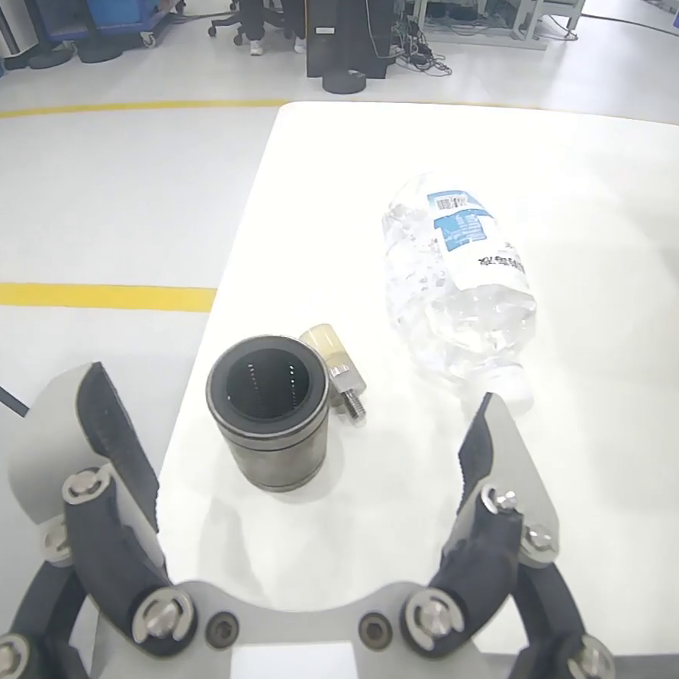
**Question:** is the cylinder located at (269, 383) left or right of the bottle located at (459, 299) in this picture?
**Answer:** left

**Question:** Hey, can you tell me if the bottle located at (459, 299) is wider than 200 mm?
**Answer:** no

